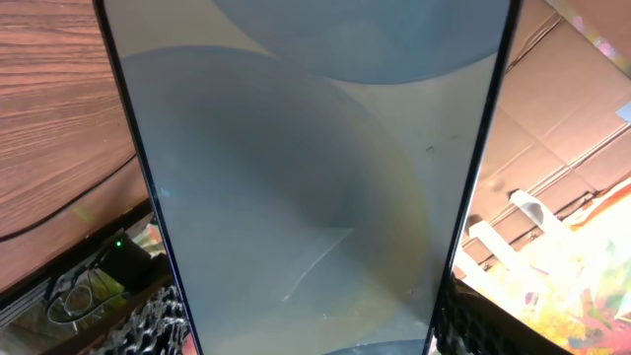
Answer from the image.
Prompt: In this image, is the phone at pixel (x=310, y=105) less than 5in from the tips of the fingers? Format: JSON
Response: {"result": true}

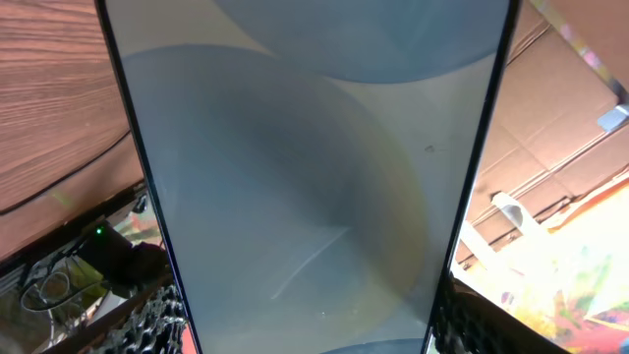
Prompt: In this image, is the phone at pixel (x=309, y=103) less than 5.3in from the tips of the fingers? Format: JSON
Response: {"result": true}

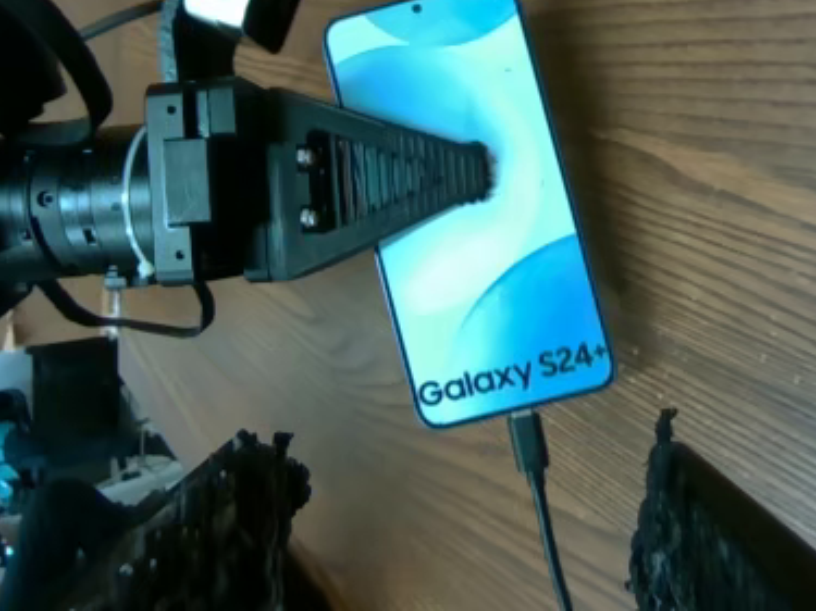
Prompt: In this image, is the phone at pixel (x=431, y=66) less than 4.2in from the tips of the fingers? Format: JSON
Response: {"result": false}

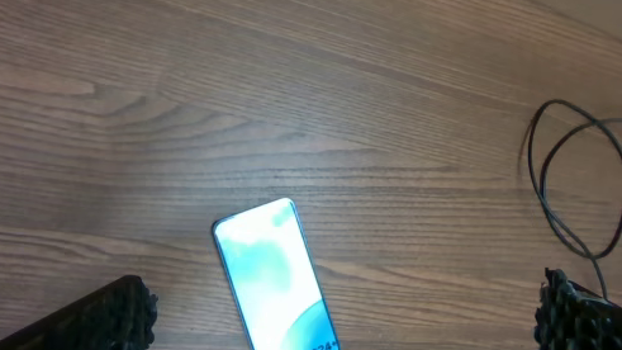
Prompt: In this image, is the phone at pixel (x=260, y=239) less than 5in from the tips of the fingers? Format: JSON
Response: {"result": false}

